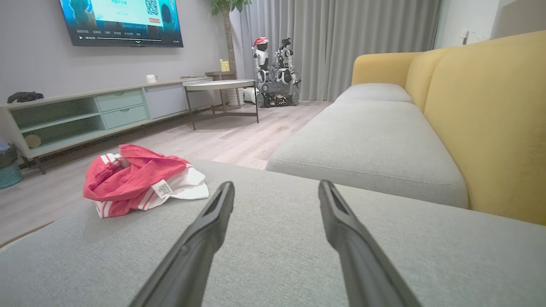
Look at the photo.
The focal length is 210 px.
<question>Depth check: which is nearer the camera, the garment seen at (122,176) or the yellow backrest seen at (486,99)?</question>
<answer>garment</answer>
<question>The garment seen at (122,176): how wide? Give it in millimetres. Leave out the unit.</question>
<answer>132</answer>
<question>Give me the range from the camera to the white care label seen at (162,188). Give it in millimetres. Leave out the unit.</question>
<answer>405</answer>
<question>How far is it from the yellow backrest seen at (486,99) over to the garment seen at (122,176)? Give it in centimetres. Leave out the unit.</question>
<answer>89.7</answer>
